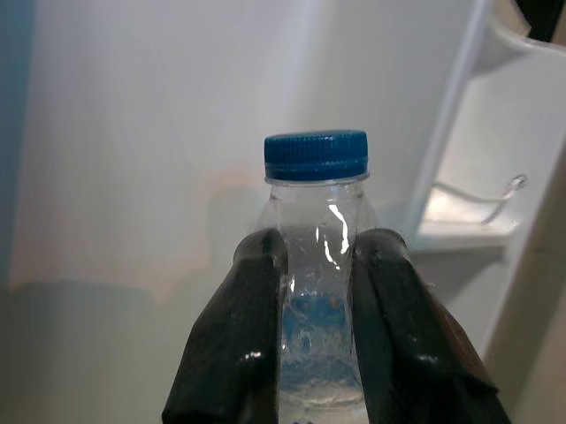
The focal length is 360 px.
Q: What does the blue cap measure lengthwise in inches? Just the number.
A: 1
